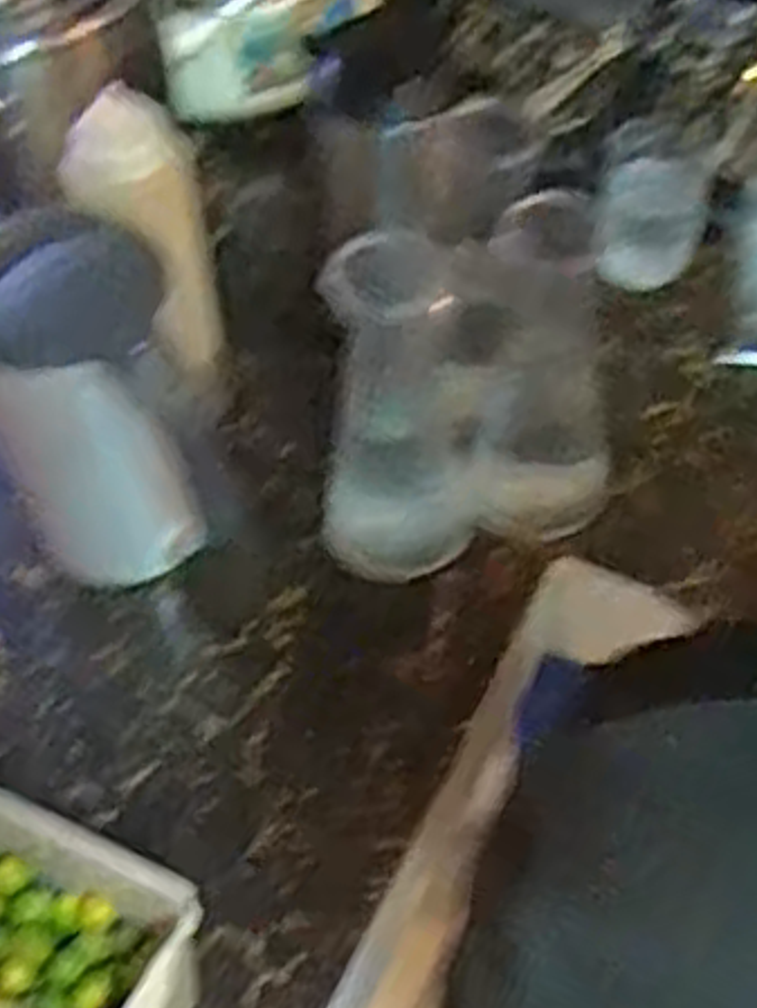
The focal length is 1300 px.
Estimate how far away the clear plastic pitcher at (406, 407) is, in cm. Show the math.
Edge pixels: (396, 229), (398, 583)
Real span ≈ 23.8 cm
Span in pixels = √((398 − 396)² + (583 − 229)²) = 354 px
Distance from the camera = focal length × real span ÷ span in pixels = 1300 × 23.8 ÷ 354 = 87.4 cm
